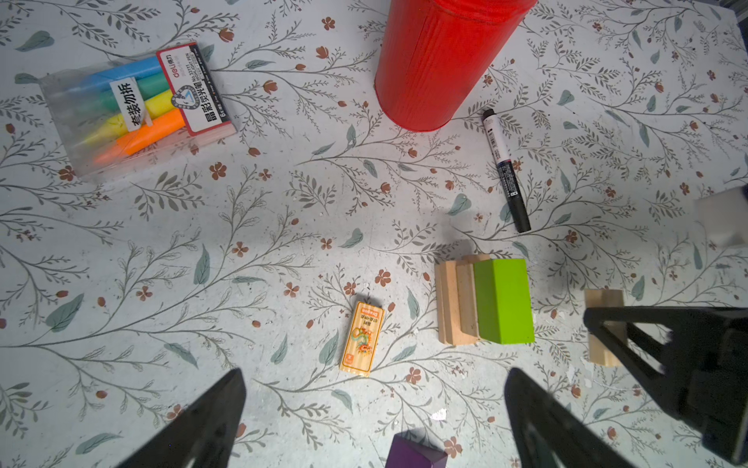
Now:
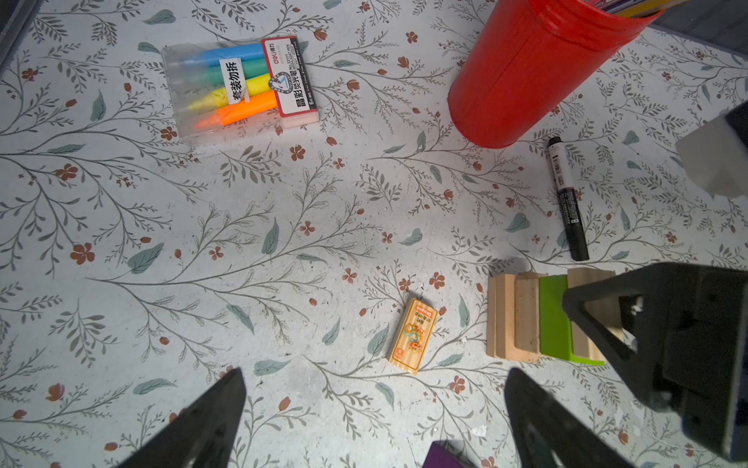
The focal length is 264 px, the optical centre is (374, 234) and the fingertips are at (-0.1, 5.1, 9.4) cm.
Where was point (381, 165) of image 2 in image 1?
[311, 168]
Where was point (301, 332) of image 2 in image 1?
[248, 356]
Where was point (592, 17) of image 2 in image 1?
out of view
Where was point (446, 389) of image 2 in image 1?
[403, 382]
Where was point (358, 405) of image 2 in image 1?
[316, 416]
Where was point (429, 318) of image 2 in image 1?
[375, 318]
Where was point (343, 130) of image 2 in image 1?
[265, 137]
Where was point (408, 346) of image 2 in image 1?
[357, 350]
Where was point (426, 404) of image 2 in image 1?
[384, 400]
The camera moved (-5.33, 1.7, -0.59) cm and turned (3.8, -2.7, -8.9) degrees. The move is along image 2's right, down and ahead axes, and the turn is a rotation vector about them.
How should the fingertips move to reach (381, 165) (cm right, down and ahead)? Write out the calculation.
In image 1: (311, 168)
Lens distortion: small
With the camera's turn undone = (311, 168) rotated by (-3.8, 2.7, 8.9) degrees = (334, 179)
Parallax in x = 334 - 381 = -47 px
Pixels from centre = 334 - 374 = -40 px
Depth = (focal length * move right - pixels from centre * move ahead) / parallax = (264 * (-5.33) - (-40) * (-0.59)) / (-47) = (-1407.12 - 23.6) / (-47) = -1430.72 / (-47) = 30.4 cm
Right of the camera ~ 0.8 cm
Down from the camera ~ -7.4 cm
Offset = (right, down, depth) - fingertips = (0.8, -7.4, 30.4) - (-0.1, 5.1, 9.4) = (0.9, -12.5, 21.0) cm
Between the fingers? no
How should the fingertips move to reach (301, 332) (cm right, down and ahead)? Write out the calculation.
In image 1: (248, 356)
Lens distortion: small
With the camera's turn undone = (248, 356) rotated by (-3.8, 2.7, 8.9) degrees = (241, 354)
Parallax in x = 241 - 301 = -60 px
Pixels from centre = 241 - 374 = -133 px
Depth = (focal length * move right - pixels from centre * move ahead) / parallax = (264 * (-5.33) - (-133) * (-0.59)) / (-60) = (-1407.12 - 78.47) / (-60) = -1485.59 / (-60) = 24.8 cm
Right of the camera ~ -6.9 cm
Down from the camera ~ 8.7 cm
Offset = (right, down, depth) - fingertips = (-6.9, 8.7, 24.8) - (-0.1, 5.1, 9.4) = (-6.8, 3.6, 15.4) cm
Between the fingers? no
